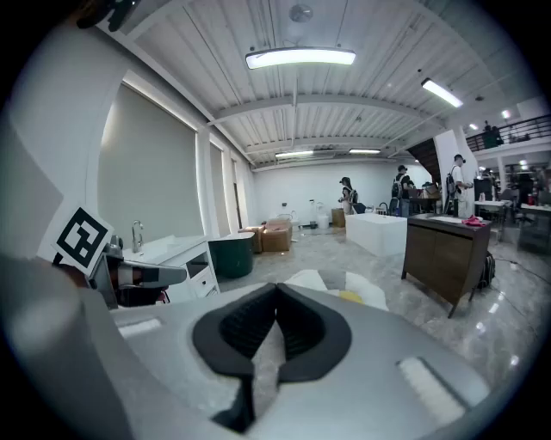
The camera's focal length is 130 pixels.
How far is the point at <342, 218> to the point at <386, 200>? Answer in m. Around 2.443 metres, point to point.
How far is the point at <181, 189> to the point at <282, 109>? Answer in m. Around 2.339 metres, point to point.
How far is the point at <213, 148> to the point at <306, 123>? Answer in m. Around 2.179 metres, point to point.
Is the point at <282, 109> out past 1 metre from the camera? yes
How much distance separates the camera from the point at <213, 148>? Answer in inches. It's roughly 95.8 inches from the lens.
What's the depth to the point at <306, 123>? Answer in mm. I'd estimate 2571 millimetres.
